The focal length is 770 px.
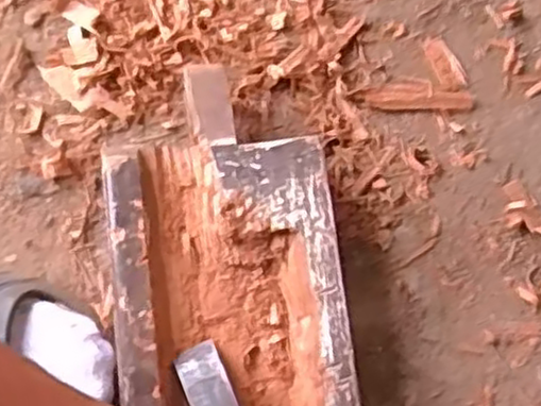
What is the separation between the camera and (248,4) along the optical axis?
54.1cm

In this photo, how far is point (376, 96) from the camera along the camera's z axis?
1.733 ft

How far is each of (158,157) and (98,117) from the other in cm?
7.6

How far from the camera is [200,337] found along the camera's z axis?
1.522ft

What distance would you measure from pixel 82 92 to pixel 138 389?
20.8 cm

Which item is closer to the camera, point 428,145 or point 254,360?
point 254,360

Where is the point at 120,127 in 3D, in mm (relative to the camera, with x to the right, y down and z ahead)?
(-102, -52, 528)

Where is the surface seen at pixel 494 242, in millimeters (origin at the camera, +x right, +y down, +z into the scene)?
(149, 27, 506)

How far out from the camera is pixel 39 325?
0.48 metres

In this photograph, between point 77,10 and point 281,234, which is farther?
point 77,10

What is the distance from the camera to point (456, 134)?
52.1cm

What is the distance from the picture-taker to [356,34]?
0.53 metres

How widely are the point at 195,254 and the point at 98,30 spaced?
0.18 meters

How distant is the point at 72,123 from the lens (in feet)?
1.73

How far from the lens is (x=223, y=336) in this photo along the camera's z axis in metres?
0.47

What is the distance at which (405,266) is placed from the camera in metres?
0.51

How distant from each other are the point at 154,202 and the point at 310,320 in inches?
4.70

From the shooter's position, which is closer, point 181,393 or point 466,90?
point 181,393

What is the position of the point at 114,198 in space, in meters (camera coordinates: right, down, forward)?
(-0.093, -0.003, 0.459)

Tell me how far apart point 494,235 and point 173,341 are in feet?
0.73

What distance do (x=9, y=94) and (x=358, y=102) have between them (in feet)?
0.79
